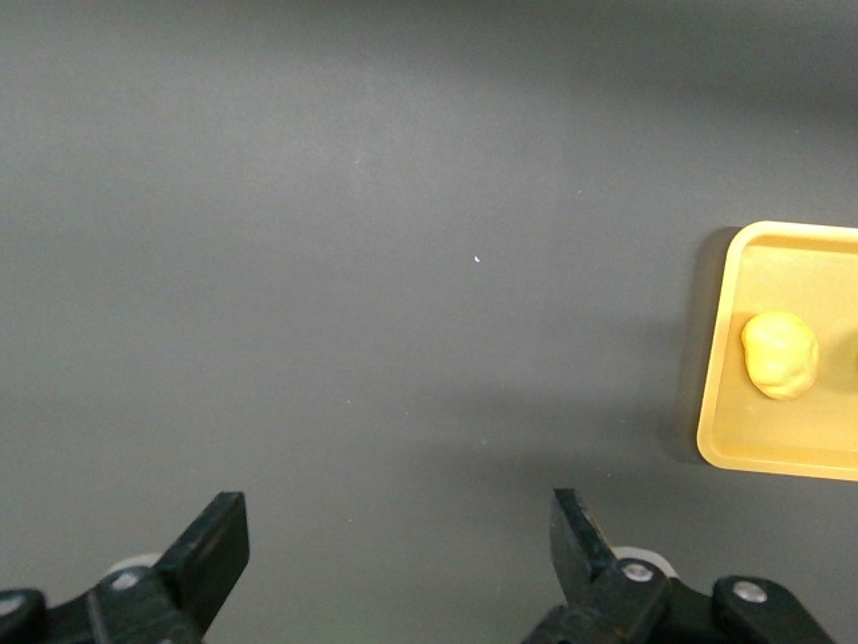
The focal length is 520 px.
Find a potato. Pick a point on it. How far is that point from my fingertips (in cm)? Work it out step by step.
Where the fingertips would meet: at (400, 524), depth: about 16.4 cm
Potato: at (780, 354), depth: about 52.7 cm
Ahead = object depth - fingertip depth = 52.7 - 16.4 = 36.3 cm
Right of the fingertips: about 36.6 cm
Down from the fingertips: about -3.5 cm
Distance = sqrt(ahead^2 + right^2 + down^2) = sqrt(36.3^2 + 36.6^2 + (-3.5)^2) = 51.7 cm
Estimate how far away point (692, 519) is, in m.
0.596
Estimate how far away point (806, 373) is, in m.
0.531
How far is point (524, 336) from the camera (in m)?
0.573
